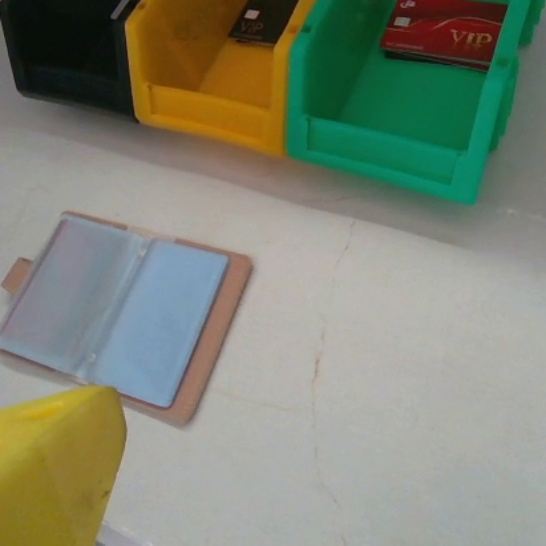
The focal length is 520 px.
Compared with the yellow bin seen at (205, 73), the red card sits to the right in the photo.
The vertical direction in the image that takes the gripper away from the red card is down.
